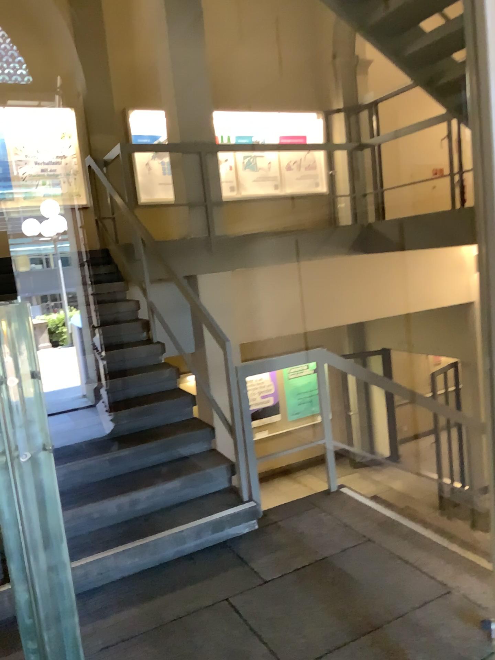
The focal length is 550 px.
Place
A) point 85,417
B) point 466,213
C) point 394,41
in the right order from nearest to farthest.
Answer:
point 466,213 < point 394,41 < point 85,417

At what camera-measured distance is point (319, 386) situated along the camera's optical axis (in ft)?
11.2

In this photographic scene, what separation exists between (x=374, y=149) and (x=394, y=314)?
854mm

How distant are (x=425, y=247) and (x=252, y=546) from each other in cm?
184

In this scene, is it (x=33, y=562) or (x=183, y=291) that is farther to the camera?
(x=183, y=291)

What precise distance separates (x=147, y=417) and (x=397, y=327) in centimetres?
175

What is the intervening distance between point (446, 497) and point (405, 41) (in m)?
2.18

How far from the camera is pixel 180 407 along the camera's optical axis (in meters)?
3.78

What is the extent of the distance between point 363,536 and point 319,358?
1.03 meters

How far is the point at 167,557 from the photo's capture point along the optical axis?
292 cm

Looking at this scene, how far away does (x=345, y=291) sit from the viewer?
3057 millimetres

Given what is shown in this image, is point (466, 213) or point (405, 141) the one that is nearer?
point (466, 213)

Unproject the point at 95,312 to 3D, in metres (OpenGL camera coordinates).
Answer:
(-1.31, 0.09, -4.73)

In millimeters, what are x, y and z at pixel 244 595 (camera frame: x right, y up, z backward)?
(-7, -1280, -2566)

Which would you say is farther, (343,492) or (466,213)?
(343,492)

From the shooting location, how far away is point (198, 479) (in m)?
3.38

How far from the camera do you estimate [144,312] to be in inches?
176

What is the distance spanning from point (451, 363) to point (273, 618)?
1.39 m

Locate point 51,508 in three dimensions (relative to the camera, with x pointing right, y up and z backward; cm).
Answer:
(-33, -32, -93)

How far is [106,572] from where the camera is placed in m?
2.77

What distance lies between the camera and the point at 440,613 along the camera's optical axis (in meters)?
2.30

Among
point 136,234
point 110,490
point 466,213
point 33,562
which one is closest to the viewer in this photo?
point 33,562

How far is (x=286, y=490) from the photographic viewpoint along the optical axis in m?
3.61
